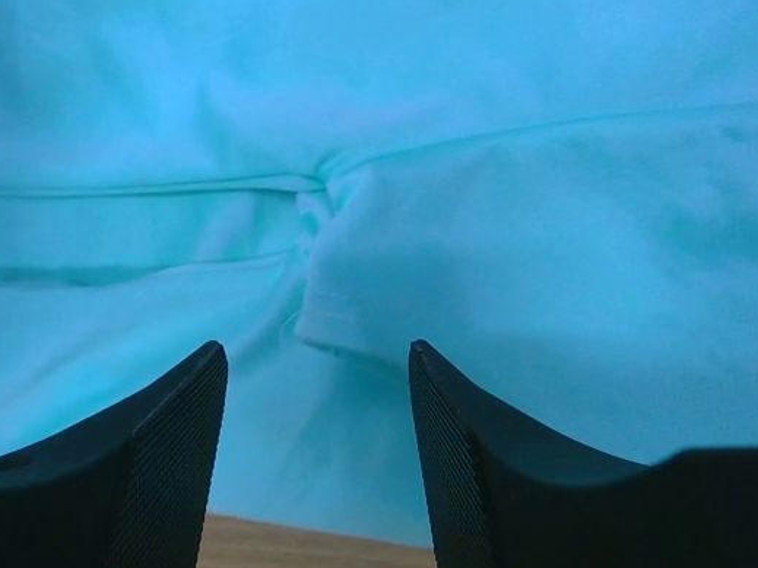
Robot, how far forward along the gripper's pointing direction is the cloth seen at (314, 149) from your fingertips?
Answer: 3.3 inches
